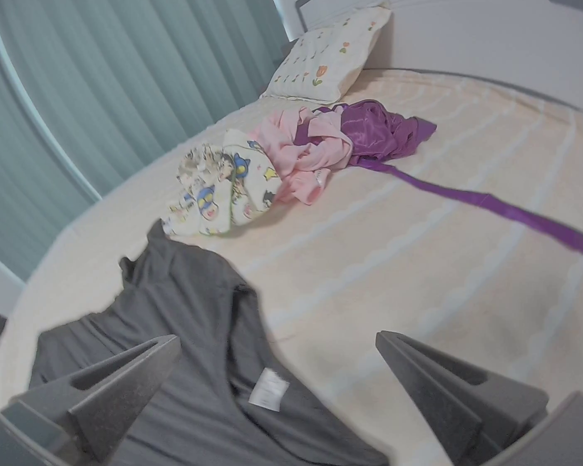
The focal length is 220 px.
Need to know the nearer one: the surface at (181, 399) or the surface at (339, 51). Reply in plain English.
Measured from the camera, the closer of the surface at (181, 399) and the surface at (339, 51) is the surface at (181, 399).
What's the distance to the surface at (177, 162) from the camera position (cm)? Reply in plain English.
From where the picture was taken, the surface at (177, 162) is about 76.5 centimeters away.
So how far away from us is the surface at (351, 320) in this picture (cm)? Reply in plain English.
The depth of the surface at (351, 320) is 17.6 centimeters.
